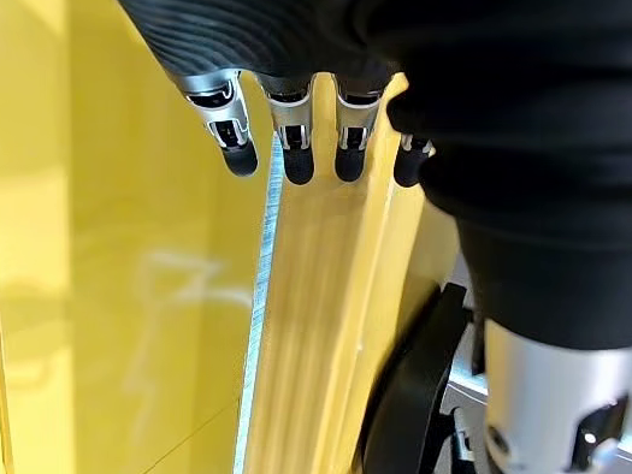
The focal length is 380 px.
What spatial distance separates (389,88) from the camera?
167 mm

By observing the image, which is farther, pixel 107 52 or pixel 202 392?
pixel 202 392

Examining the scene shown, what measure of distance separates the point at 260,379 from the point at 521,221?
0.550 feet

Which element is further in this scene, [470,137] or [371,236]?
[371,236]

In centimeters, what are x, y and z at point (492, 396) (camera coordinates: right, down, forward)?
(3.3, 3.0, 7.0)

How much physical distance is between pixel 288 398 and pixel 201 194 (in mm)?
404

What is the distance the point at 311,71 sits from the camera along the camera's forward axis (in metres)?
0.088

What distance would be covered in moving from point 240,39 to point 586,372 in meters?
0.086

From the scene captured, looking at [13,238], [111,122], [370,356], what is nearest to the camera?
[370,356]

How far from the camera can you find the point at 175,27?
3.01 inches

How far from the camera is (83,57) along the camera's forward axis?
354mm

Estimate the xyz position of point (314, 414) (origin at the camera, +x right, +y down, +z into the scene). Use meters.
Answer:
(-0.001, 0.088, 0.182)

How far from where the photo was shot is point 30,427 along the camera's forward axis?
0.375m

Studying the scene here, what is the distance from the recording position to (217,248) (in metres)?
0.592

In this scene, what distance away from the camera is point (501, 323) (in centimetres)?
6.1

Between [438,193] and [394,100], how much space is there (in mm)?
17

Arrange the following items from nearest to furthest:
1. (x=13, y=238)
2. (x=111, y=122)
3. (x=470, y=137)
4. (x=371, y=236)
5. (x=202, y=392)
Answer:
(x=470, y=137), (x=371, y=236), (x=13, y=238), (x=111, y=122), (x=202, y=392)

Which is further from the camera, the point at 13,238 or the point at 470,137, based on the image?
the point at 13,238

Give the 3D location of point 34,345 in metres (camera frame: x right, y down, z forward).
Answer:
(-0.274, 0.106, 0.364)

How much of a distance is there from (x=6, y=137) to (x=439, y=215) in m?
0.349

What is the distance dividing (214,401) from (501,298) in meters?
0.731

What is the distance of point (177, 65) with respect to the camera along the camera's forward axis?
9.0 cm

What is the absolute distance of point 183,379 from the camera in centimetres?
59.3
